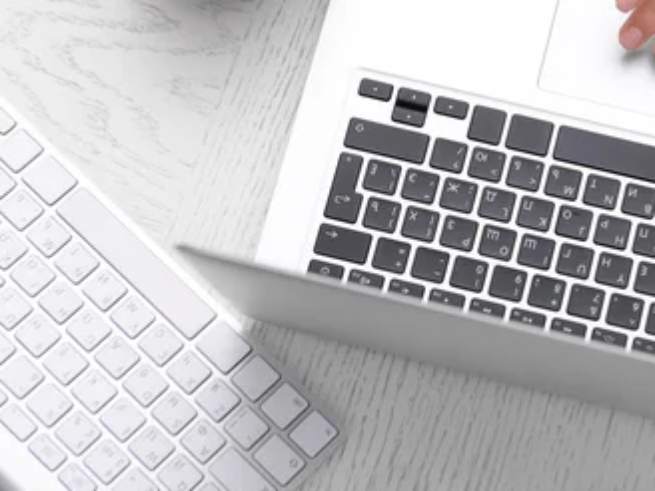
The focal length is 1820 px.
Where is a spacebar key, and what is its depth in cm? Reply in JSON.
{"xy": [136, 262], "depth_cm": 88.1}
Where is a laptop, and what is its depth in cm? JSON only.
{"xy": [626, 192], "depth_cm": 87.8}
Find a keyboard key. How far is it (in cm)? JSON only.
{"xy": [648, 164], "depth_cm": 88.1}
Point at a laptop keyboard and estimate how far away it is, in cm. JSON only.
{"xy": [614, 240], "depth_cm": 87.3}
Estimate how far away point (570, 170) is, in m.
0.880
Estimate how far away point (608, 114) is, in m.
0.891
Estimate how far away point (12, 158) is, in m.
0.889
